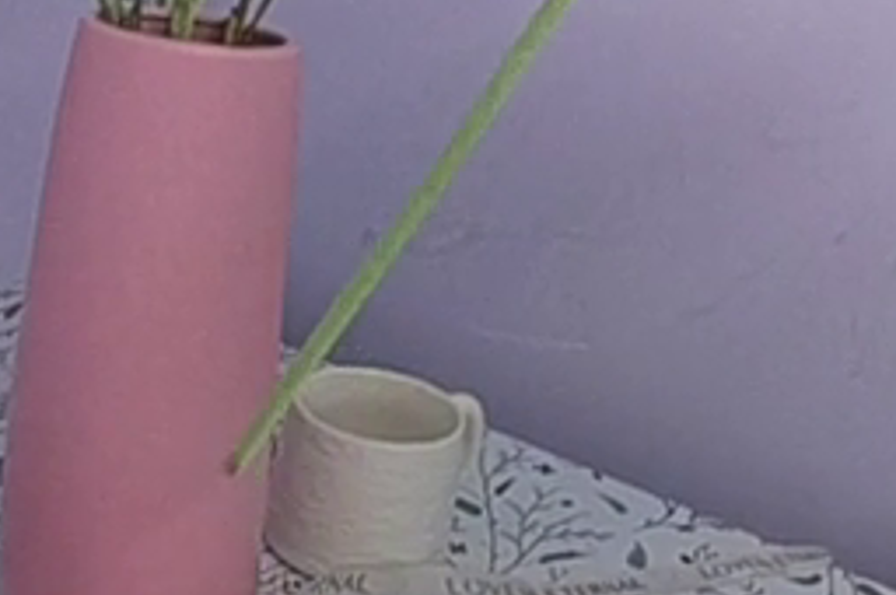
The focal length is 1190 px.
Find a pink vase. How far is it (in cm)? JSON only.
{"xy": [159, 267], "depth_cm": 42.0}
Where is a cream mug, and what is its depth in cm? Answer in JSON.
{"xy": [376, 446], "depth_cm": 56.8}
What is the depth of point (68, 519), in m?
0.458
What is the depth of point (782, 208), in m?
0.751
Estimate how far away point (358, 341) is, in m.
0.914
